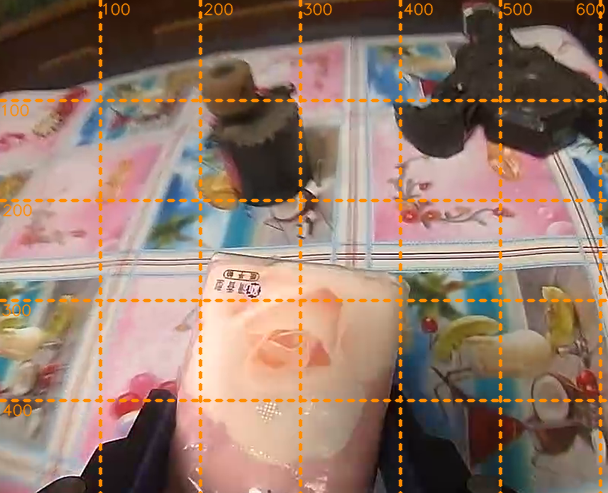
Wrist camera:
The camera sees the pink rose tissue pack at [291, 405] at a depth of 4.2 inches.
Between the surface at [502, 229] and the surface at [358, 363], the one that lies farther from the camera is the surface at [502, 229].
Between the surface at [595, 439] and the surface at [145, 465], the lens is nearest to the surface at [145, 465].
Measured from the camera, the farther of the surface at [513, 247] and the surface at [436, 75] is the surface at [436, 75].
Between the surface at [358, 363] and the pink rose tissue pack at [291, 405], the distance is 0.7 inches.
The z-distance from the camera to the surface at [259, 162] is 11.6 inches.
